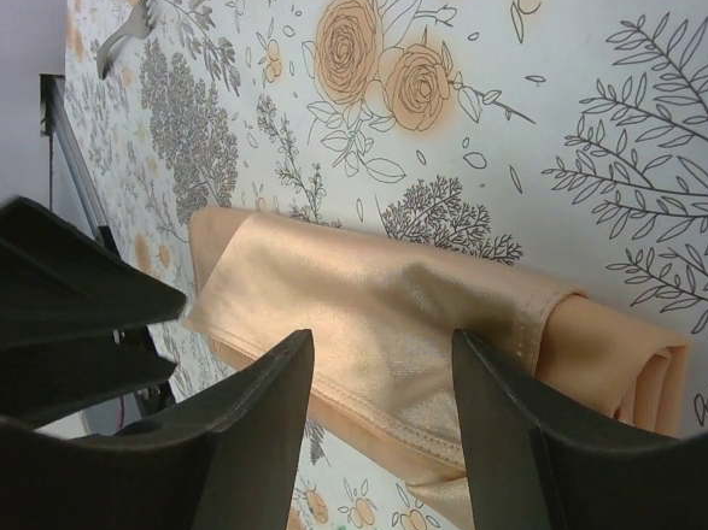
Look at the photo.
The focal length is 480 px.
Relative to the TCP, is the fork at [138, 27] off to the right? no
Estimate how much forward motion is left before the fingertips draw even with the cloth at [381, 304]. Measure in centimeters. 2.2 centimeters
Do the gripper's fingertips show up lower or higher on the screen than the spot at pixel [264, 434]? higher
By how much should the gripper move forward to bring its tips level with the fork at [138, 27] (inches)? 10.0 inches
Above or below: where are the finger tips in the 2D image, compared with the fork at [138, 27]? below
